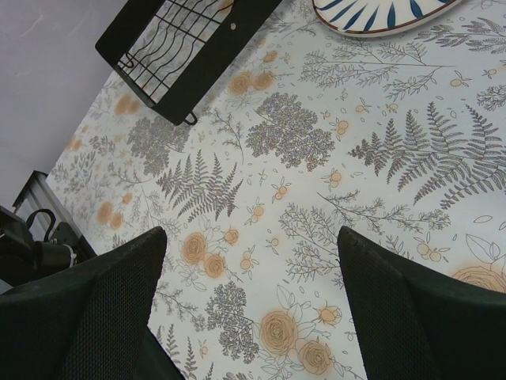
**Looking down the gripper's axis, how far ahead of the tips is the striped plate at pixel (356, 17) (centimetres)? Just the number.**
30.8

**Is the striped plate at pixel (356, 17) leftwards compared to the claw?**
no

